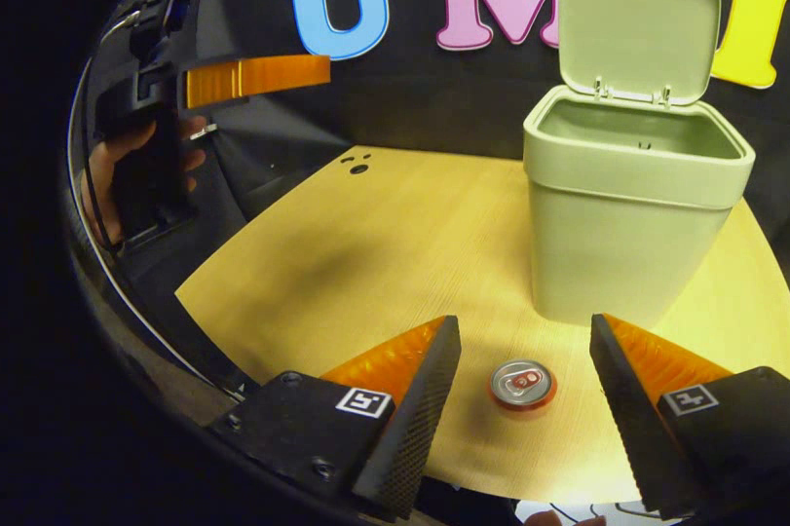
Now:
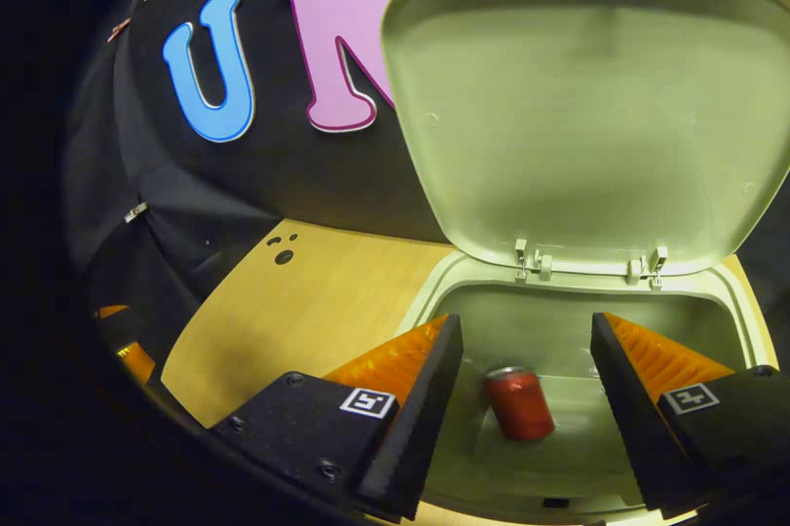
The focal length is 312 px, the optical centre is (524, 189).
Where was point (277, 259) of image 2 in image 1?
[352, 171]
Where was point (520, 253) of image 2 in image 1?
[598, 84]
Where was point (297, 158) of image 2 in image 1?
[407, 75]
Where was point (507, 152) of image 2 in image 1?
[600, 32]
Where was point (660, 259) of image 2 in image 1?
[667, 93]
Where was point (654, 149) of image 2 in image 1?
[657, 34]
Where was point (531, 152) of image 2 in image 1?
[609, 32]
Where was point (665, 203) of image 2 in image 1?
[665, 59]
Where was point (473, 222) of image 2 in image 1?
[577, 69]
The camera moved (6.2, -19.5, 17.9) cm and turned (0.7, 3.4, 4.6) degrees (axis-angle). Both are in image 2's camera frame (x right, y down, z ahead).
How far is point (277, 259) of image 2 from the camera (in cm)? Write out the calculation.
Same point in image 1: (352, 171)
Lens distortion: too large to triangulate
Depth by eye ≈ 53.8 cm
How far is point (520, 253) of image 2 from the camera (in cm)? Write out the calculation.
Same point in image 1: (598, 84)
Lens distortion: too large to triangulate
Depth by eye ≈ 19.5 cm
